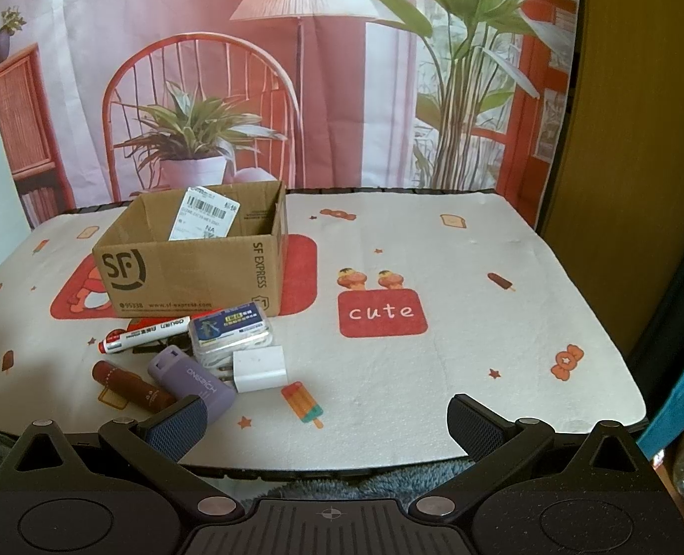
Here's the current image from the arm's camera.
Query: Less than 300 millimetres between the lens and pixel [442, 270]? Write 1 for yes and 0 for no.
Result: 0
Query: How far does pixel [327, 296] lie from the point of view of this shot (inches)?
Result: 18
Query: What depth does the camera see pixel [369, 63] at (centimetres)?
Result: 57
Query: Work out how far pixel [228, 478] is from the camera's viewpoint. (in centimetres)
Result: 26
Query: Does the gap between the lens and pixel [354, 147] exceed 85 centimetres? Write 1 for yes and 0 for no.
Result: 0
